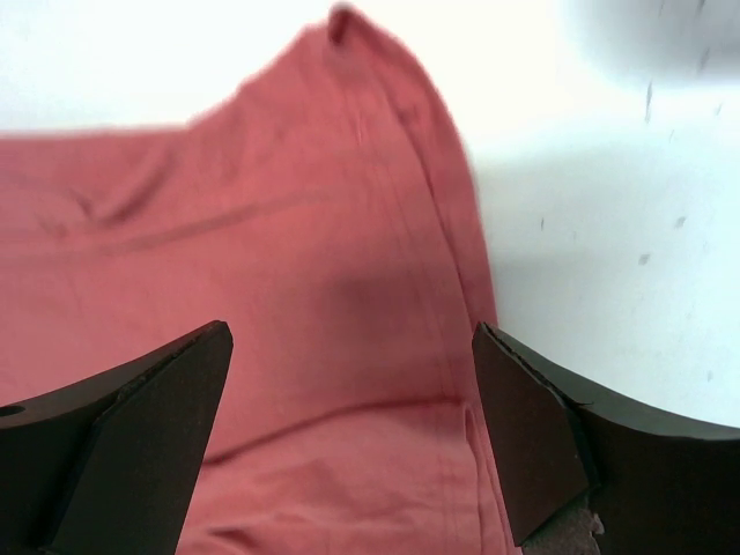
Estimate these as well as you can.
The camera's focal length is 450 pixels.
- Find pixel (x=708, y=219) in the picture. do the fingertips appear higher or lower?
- lower
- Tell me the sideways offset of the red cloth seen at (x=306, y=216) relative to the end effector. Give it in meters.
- left: 0.025 m
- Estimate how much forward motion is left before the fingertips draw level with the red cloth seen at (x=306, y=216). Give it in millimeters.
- 82 mm
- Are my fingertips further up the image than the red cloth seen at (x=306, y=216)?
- no
